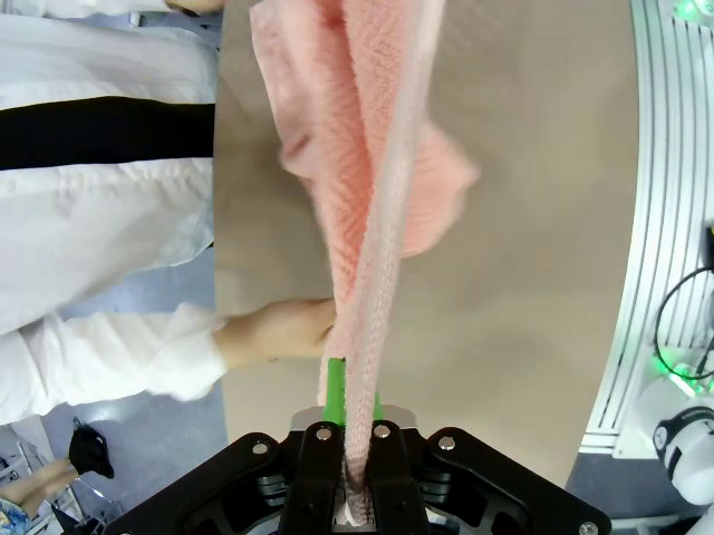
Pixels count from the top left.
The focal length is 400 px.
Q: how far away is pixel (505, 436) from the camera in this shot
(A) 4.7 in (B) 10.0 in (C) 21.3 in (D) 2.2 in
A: C
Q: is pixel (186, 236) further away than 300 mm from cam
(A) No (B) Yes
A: B
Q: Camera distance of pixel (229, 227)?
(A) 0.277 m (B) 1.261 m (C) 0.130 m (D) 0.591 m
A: D
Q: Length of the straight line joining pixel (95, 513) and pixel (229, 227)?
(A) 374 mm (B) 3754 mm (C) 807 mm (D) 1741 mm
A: B
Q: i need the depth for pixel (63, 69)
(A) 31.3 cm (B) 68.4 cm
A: A
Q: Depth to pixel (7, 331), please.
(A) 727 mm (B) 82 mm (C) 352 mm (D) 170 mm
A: C
